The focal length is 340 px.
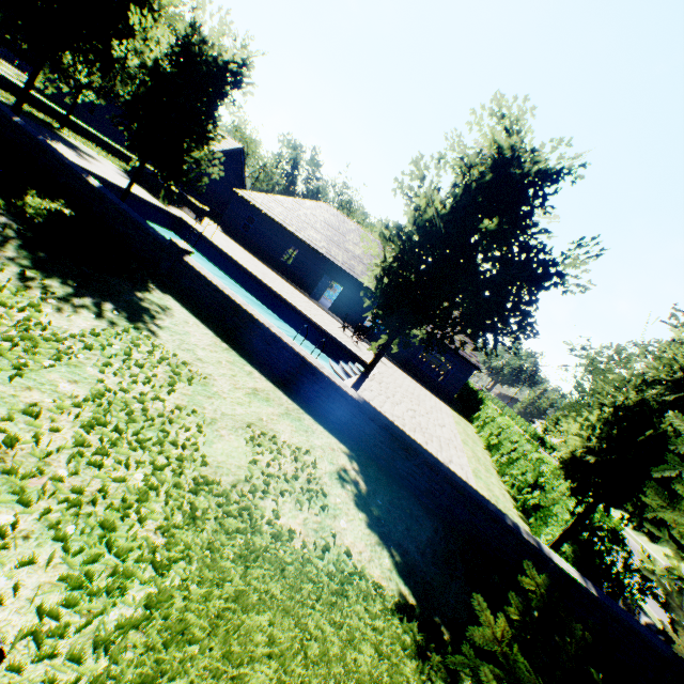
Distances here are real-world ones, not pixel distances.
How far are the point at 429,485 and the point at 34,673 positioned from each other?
6262 millimetres

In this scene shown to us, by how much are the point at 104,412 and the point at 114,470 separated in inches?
30.5

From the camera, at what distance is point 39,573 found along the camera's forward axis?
2162mm

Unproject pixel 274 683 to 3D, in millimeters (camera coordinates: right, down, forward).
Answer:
(-474, 2383, 2387)

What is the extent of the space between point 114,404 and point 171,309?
12.6 ft

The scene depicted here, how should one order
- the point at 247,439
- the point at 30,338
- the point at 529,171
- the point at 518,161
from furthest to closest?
the point at 529,171 → the point at 518,161 → the point at 247,439 → the point at 30,338

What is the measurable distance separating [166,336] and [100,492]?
364 cm

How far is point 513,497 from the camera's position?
12398 millimetres

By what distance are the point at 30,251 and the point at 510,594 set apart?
812 cm

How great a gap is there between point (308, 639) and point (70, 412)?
3.03m

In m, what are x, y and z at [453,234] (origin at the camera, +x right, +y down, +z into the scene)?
(2.40, -2.31, 7.36)

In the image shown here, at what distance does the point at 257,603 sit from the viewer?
9.27 ft

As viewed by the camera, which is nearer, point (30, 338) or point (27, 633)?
point (27, 633)

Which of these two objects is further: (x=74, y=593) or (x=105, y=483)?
(x=105, y=483)

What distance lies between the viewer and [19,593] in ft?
6.65

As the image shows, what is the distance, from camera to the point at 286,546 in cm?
357

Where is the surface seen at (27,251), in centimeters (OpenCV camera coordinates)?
(-507, -145, 551)

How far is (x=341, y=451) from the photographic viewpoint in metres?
6.53

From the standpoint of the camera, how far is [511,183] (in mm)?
7148

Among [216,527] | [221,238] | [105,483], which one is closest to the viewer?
[105,483]

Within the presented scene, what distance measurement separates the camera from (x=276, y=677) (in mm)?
2428

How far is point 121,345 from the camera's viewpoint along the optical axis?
4.91 metres

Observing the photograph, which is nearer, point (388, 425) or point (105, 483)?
point (105, 483)
